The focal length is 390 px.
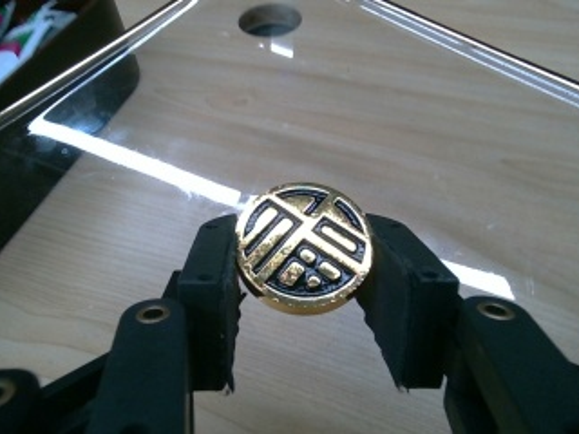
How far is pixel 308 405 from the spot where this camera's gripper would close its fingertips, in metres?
0.08

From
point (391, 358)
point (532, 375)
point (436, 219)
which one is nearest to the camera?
point (532, 375)

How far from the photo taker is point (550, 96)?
0.824 feet

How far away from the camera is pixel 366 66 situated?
27.3cm

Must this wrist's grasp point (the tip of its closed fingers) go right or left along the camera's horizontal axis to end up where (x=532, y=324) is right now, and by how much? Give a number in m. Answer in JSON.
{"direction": "right", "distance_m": 0.038}

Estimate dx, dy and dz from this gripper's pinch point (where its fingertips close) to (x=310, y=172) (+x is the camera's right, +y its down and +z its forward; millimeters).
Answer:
(9, -31, 108)

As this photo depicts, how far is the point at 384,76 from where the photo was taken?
26.6 cm

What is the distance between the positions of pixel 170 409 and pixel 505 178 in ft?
0.71

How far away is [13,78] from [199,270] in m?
0.17

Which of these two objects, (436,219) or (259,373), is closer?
(259,373)

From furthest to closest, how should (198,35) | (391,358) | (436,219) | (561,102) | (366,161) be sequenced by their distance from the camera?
(198,35) → (561,102) → (366,161) → (436,219) → (391,358)

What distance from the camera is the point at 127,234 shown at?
0.20 m

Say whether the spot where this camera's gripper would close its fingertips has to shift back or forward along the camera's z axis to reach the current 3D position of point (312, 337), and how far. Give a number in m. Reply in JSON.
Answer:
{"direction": "forward", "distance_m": 0.057}

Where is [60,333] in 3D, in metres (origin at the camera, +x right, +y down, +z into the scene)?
(-0.103, 0.053, 0.170)

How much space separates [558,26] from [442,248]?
0.717 feet

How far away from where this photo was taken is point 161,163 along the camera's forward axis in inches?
8.92

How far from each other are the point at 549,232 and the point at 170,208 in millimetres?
190

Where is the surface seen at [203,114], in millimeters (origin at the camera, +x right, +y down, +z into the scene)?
(-55, -66, 250)

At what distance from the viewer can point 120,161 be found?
22.8 centimetres

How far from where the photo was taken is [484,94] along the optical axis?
0.25 m

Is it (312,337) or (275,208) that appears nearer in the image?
(275,208)

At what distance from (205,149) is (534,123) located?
0.20 m

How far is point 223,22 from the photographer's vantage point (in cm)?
31.0

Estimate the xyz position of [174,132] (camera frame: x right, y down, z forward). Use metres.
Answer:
(-0.072, -0.052, 0.240)

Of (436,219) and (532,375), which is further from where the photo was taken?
(436,219)

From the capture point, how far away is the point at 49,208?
20.9 centimetres

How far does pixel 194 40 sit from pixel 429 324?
289 mm
